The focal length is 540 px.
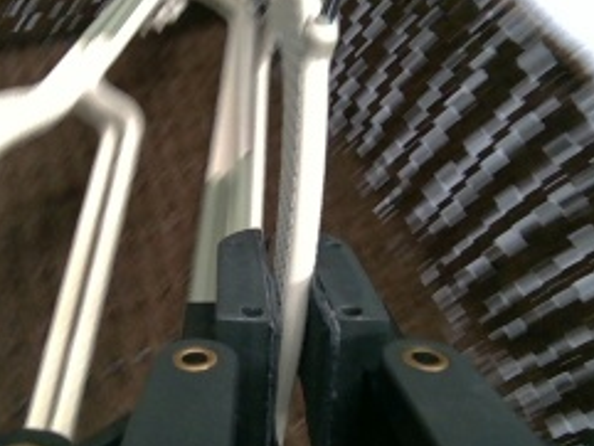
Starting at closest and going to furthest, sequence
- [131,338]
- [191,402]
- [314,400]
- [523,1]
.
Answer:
[191,402] < [314,400] < [523,1] < [131,338]

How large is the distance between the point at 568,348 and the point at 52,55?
272mm

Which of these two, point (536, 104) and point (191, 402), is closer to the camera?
point (191, 402)

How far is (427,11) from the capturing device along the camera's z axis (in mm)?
217

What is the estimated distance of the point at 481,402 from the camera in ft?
0.212

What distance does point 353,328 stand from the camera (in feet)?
0.256

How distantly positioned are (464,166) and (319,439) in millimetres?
167

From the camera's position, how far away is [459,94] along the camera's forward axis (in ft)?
0.711

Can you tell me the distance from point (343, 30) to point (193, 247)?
0.124 meters

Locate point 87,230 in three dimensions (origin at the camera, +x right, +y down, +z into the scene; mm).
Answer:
(-91, 3, 222)

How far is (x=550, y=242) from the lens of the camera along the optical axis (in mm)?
203

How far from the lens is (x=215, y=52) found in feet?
1.000

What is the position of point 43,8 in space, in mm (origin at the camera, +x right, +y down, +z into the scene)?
(-130, -110, 262)

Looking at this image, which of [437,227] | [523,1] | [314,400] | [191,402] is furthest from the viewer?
[437,227]

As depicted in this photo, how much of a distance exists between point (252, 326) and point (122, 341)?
0.495 ft

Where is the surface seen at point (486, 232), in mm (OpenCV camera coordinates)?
(75, 4, 226)

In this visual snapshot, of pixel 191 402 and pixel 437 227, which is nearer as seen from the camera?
pixel 191 402

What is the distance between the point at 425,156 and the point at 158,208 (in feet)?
0.397

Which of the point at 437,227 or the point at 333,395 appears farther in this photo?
the point at 437,227

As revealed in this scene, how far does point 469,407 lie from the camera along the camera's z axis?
6.4cm

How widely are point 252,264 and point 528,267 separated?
153 mm

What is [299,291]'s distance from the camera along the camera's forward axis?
8.8 cm

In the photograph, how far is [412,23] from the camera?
0.738 ft
